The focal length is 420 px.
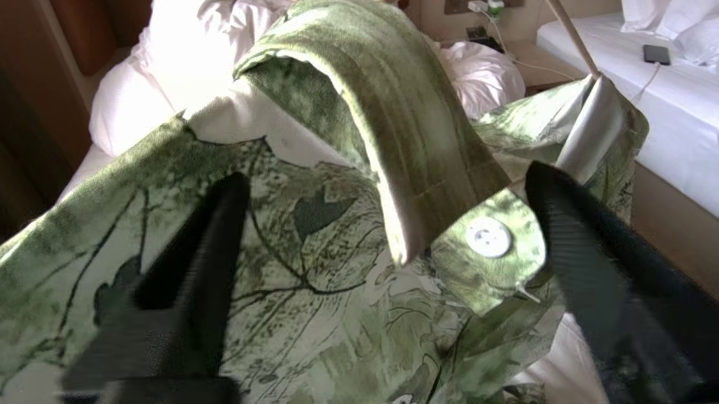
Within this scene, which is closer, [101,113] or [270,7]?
[270,7]

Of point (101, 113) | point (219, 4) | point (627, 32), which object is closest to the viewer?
point (219, 4)

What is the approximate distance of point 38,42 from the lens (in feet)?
4.82

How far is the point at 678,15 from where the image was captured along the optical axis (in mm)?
1445

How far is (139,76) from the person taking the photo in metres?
0.99

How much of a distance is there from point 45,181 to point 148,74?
103.7 cm

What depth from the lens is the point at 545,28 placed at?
1754 millimetres

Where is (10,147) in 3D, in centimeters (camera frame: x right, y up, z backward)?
(-133.6, 20.8, -151.2)

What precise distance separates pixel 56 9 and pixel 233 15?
2.191ft

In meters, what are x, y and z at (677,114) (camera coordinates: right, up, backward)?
(0.923, 0.255, -1.200)

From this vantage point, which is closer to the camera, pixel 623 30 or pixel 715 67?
pixel 715 67

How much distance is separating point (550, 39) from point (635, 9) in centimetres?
30.0

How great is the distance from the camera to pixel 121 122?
0.99 meters

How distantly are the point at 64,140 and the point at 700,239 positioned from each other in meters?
2.38

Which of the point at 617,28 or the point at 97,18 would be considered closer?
the point at 97,18

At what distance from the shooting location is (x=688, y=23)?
4.648 ft

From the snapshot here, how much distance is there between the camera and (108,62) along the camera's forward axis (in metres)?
1.30

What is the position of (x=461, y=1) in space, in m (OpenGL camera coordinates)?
(0.410, 0.814, -1.654)

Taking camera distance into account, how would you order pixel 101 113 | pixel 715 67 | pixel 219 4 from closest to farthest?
pixel 219 4 < pixel 101 113 < pixel 715 67

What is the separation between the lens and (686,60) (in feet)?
4.39

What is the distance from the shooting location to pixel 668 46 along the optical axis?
1.46 metres

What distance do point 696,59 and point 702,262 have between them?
2.119 feet

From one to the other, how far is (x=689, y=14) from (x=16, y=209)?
2504 mm
